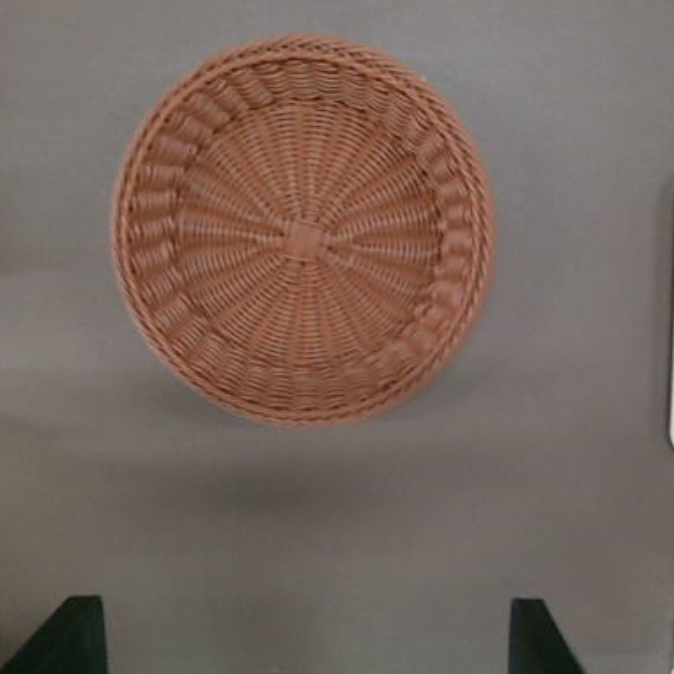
Operator: Quick check: width of the basket? Measure in mm.
Robot: 289 mm
Operator: please estimate depth for the basket
Measure in mm.
Robot: 564 mm
